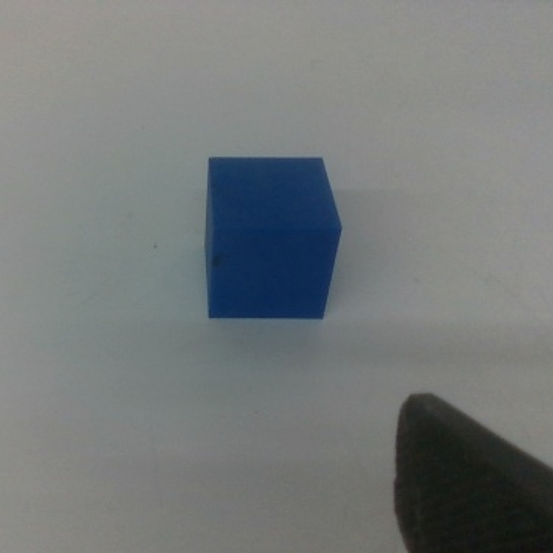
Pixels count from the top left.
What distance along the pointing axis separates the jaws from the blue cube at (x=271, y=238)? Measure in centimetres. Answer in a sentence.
The forward offset of the blue cube at (x=271, y=238) from the gripper's fingertips along the tool axis is 14.6 centimetres.
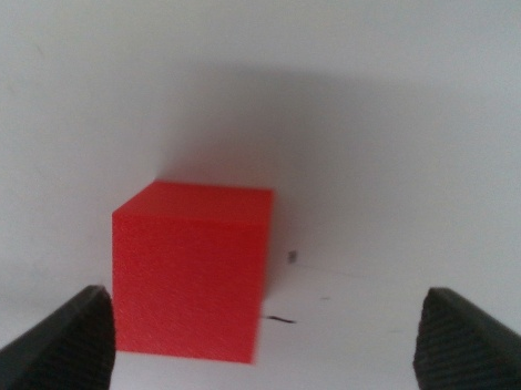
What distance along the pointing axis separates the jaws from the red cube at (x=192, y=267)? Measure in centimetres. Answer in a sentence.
The forward offset of the red cube at (x=192, y=267) from the gripper's fingertips along the tool axis is 3.5 centimetres.
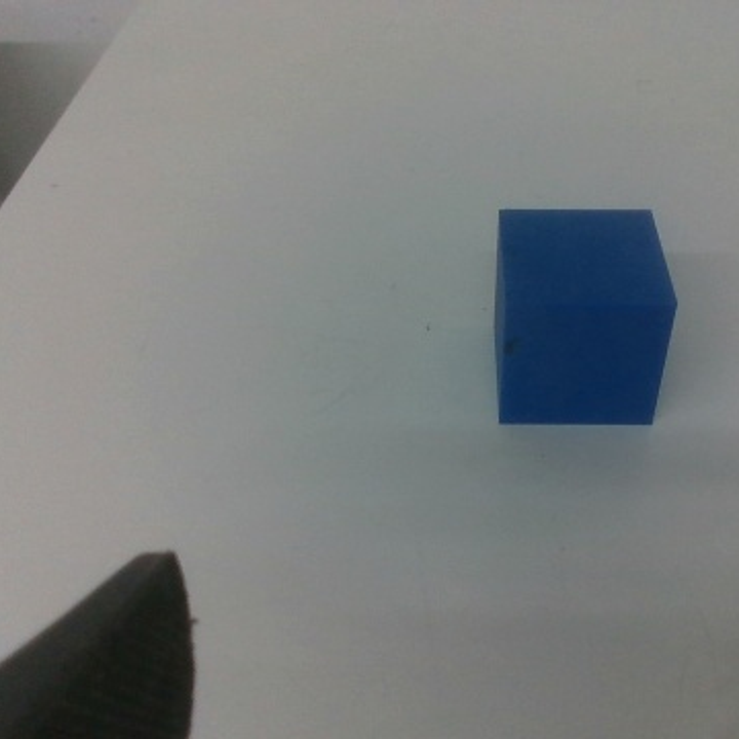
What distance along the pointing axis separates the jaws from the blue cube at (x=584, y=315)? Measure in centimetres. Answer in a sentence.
The forward offset of the blue cube at (x=584, y=315) from the gripper's fingertips along the tool axis is 14.4 centimetres.
